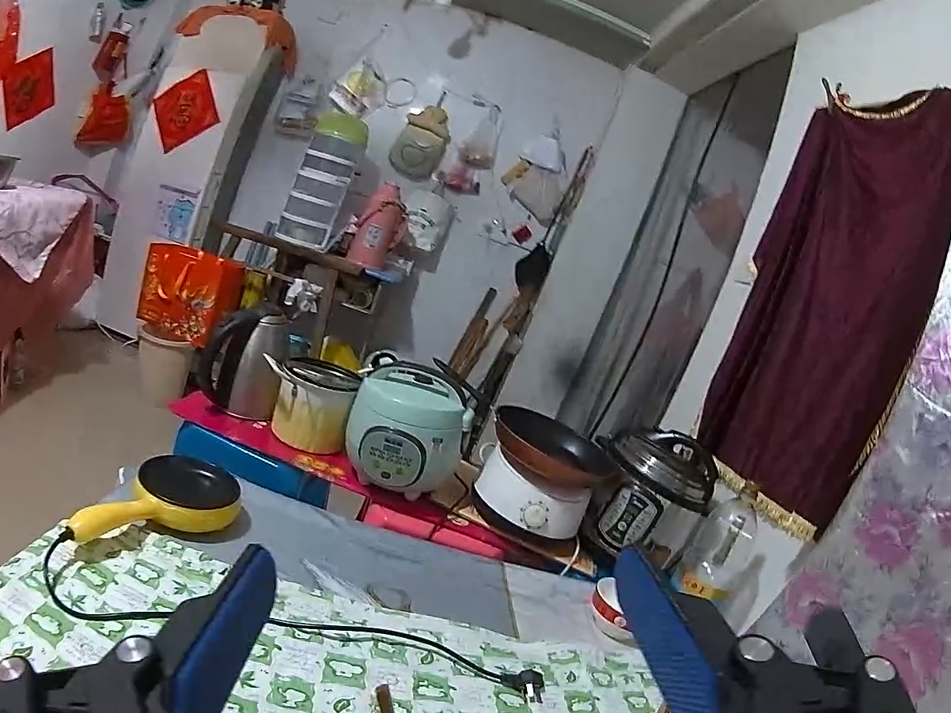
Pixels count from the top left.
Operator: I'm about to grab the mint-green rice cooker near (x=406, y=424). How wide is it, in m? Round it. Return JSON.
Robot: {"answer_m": 0.20}
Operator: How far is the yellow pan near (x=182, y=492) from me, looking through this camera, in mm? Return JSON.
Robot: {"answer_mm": 559}
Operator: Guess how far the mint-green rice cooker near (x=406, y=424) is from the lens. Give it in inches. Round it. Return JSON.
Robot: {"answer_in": 32}
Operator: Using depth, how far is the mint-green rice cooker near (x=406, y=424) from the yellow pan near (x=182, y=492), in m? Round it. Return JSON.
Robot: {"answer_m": 0.38}
